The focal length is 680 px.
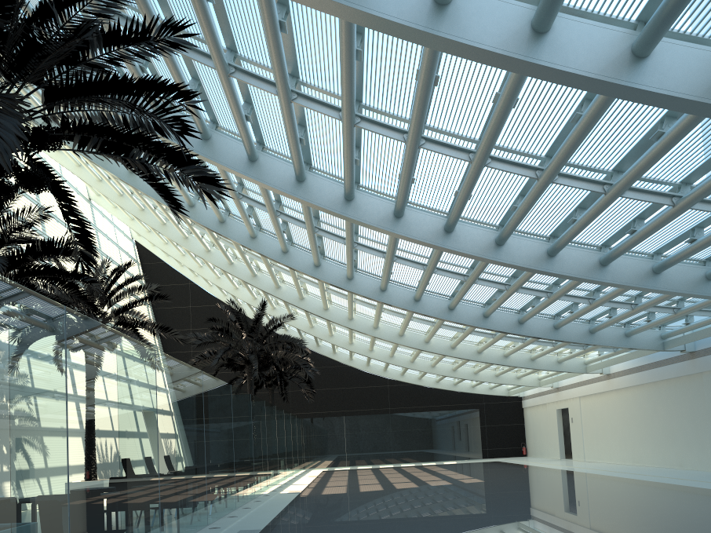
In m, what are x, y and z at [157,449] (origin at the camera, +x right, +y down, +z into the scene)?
(-2.56, 2.34, 8.57)

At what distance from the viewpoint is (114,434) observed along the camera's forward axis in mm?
7082

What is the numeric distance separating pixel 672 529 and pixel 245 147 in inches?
357

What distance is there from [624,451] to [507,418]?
43.8ft

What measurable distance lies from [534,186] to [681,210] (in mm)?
2022

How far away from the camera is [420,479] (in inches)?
848

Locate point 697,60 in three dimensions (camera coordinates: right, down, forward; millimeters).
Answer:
(3172, -1880, 6794)

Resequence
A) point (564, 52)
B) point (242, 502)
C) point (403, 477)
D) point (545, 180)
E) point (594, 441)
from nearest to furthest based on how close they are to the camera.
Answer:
1. point (564, 52)
2. point (545, 180)
3. point (242, 502)
4. point (403, 477)
5. point (594, 441)

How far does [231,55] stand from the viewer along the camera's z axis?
33.7ft

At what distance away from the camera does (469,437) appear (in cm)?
3463

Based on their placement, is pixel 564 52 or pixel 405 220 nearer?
pixel 564 52

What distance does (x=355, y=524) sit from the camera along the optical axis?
34.4 feet

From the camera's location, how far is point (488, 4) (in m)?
6.92

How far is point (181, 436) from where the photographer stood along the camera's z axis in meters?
9.86

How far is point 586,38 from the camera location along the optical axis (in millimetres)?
6845

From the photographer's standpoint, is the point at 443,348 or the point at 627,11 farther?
the point at 443,348

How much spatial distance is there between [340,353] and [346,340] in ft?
20.0

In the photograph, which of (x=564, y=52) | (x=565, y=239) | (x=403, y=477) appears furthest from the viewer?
(x=403, y=477)

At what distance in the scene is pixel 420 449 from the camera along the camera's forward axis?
34459mm

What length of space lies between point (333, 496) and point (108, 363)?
10571mm

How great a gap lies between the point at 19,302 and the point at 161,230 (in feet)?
67.8

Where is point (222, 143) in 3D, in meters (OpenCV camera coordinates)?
(-2.45, -2.22, 13.14)

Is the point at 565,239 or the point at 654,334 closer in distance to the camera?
the point at 565,239
